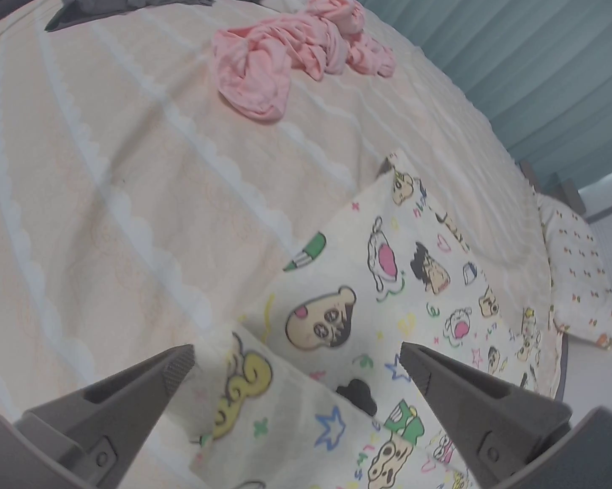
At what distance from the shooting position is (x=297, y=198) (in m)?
0.168

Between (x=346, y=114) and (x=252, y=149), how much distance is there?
0.132 meters

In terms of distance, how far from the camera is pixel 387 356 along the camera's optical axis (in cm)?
15.7

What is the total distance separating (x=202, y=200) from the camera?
14.0cm

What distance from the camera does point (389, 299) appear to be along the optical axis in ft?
0.543

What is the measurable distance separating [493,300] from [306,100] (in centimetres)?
34.2

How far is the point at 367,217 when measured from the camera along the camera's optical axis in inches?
6.72

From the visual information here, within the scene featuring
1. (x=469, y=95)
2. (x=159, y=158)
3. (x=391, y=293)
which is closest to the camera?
(x=159, y=158)

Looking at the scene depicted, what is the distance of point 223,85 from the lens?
170 mm

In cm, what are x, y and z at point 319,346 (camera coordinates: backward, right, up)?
(-13.2, 0.9, -6.5)

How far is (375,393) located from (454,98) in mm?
897

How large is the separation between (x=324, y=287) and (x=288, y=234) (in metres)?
0.045

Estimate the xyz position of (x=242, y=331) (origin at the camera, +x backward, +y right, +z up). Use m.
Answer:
(-0.109, -0.033, -0.047)

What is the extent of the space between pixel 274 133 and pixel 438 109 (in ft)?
1.548

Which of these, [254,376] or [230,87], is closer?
[254,376]

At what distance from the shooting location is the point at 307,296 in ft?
0.460

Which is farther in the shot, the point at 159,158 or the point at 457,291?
the point at 457,291

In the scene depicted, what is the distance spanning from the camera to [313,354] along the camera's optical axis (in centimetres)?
12.8

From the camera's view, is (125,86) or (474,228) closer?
(125,86)

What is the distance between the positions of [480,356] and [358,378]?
193mm

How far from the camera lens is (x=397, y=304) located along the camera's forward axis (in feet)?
0.558

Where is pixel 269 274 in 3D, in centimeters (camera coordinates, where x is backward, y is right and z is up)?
(-14.3, -2.4, -2.0)

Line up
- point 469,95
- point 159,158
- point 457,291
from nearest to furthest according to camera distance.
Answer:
1. point 159,158
2. point 457,291
3. point 469,95
